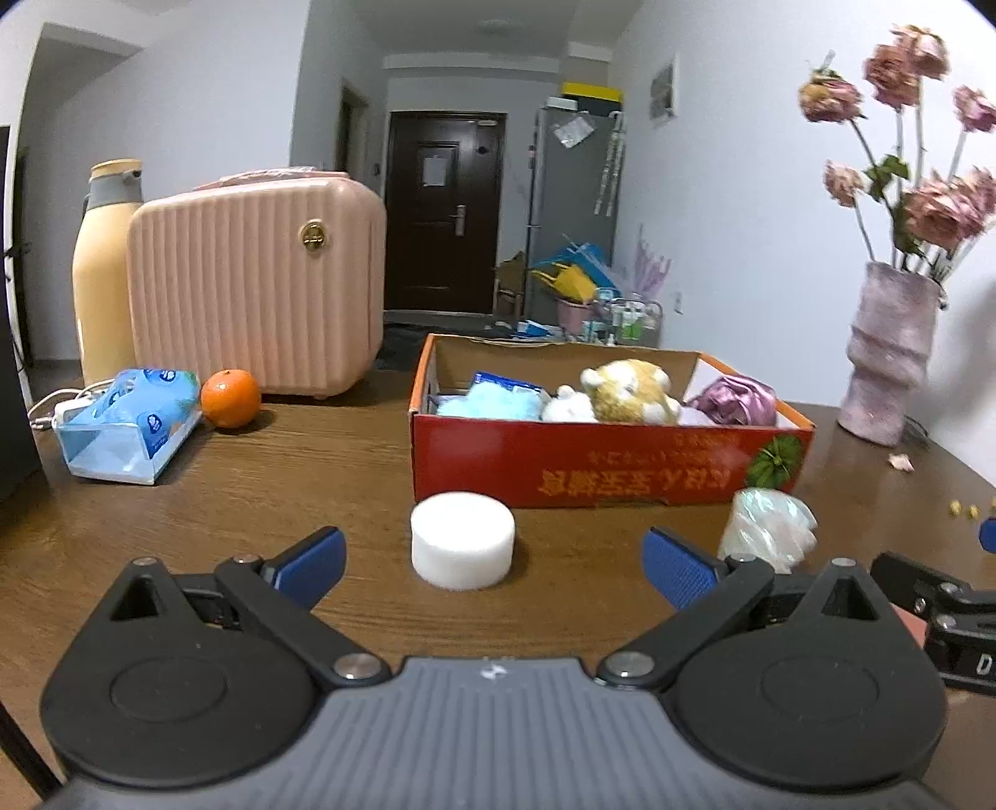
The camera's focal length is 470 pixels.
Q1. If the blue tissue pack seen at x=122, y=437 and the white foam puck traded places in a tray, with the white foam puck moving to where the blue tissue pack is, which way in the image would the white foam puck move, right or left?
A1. left

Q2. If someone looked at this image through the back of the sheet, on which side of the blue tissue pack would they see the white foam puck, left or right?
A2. left

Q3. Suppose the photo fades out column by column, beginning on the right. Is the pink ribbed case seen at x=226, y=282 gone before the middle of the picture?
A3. no

